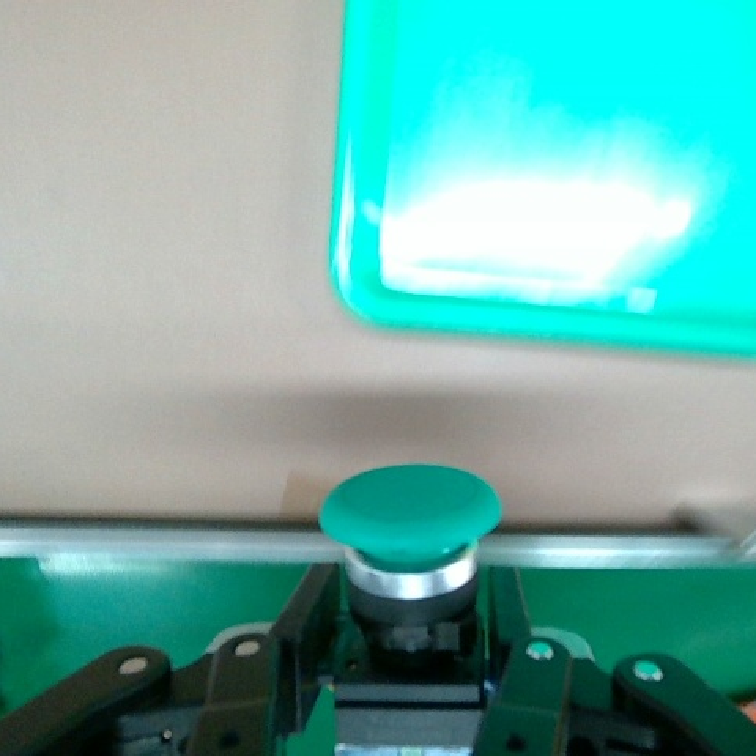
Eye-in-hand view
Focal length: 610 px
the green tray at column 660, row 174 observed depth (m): 0.298
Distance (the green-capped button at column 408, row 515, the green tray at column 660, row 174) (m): 0.238
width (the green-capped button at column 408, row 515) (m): 0.040
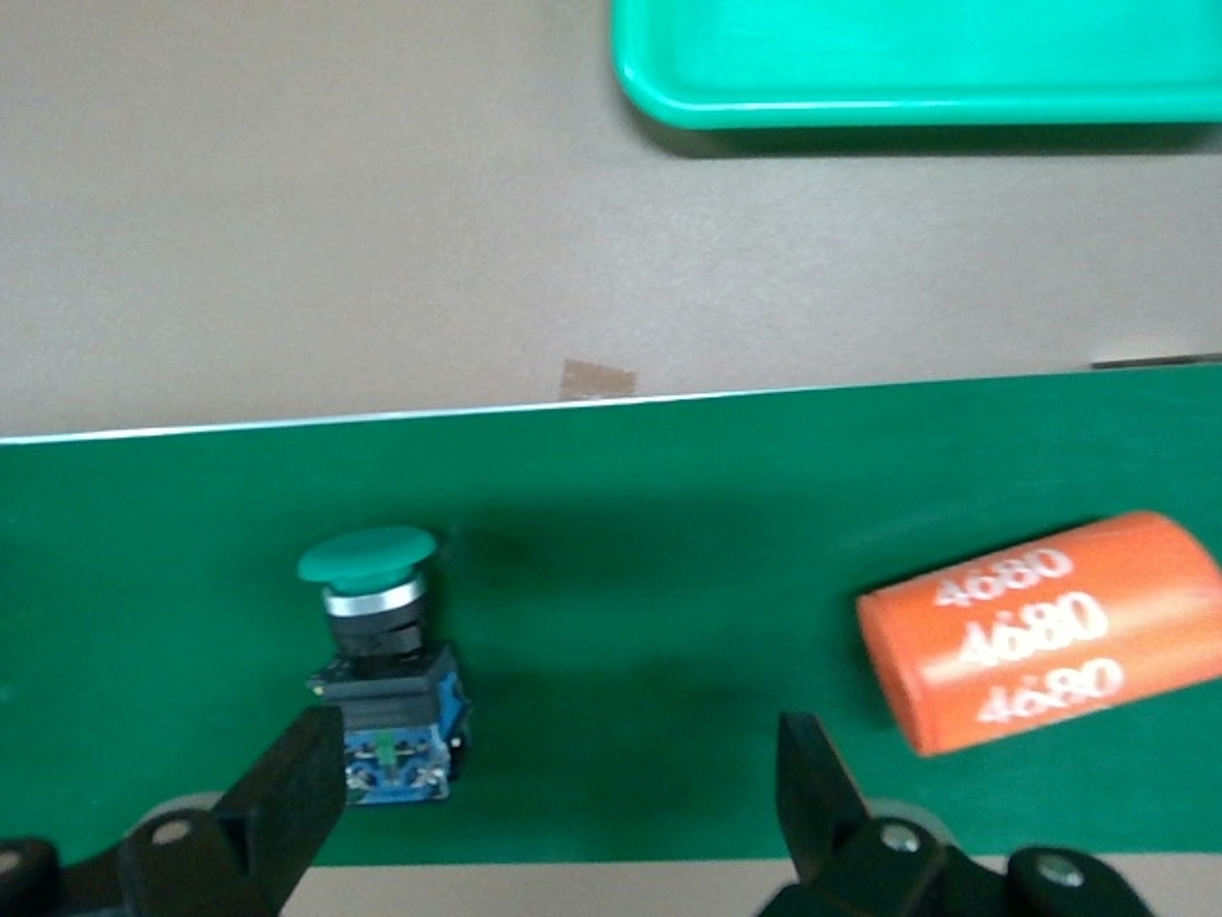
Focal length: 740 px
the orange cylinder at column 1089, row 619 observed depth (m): 0.194
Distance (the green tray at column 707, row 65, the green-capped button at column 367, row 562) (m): 0.217
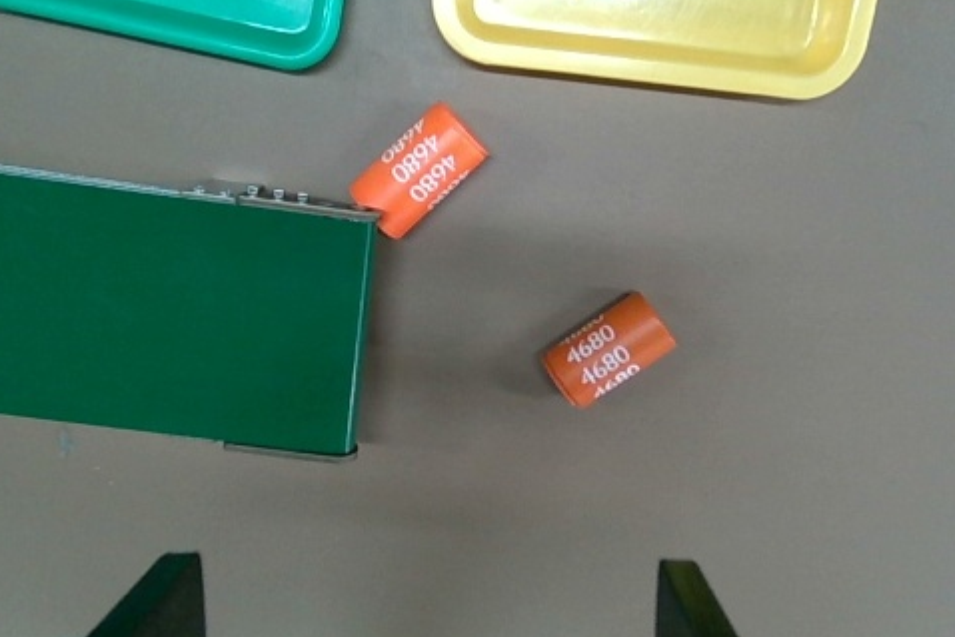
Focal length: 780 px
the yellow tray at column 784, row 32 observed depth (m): 0.490
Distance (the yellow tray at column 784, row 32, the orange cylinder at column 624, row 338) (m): 0.220
